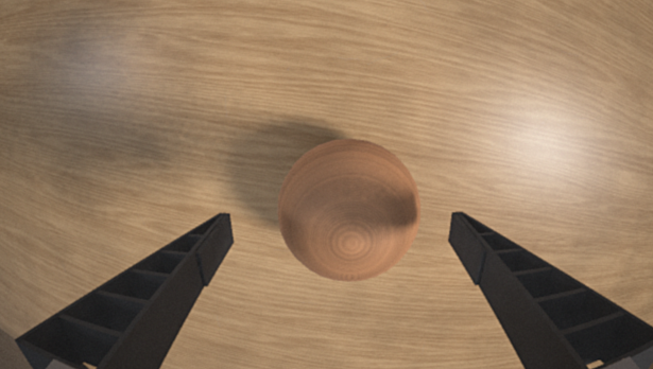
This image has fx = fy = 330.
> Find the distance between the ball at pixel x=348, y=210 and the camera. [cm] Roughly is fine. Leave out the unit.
12
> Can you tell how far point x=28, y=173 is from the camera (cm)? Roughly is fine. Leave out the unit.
19
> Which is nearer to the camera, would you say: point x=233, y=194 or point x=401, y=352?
point x=233, y=194
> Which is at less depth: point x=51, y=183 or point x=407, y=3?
point x=407, y=3
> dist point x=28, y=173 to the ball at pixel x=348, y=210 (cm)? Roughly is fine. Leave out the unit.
27
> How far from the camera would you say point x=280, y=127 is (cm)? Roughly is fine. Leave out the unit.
17
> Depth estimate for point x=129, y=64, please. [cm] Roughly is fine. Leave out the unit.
17
